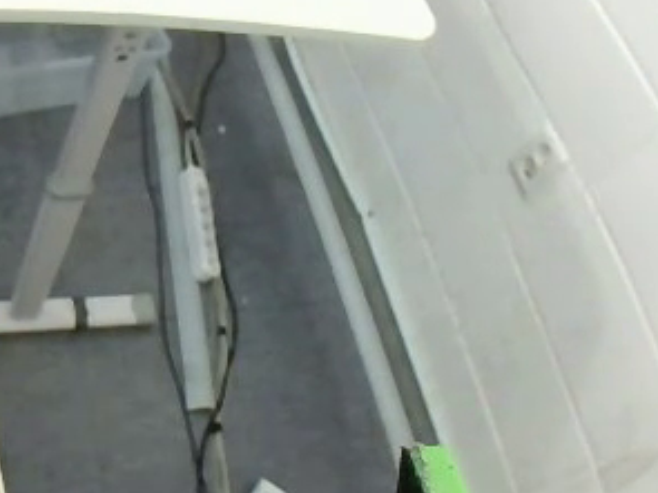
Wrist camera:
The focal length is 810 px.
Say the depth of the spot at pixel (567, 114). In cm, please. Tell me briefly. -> About 130 centimeters.
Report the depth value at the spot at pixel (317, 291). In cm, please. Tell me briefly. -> It's 174 centimeters away.
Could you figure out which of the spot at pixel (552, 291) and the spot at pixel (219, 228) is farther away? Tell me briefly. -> Looks like the spot at pixel (219, 228).
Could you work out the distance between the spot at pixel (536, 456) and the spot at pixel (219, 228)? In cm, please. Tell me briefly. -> ~80 centimeters
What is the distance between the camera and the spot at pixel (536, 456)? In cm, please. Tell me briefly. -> Around 140 centimeters.
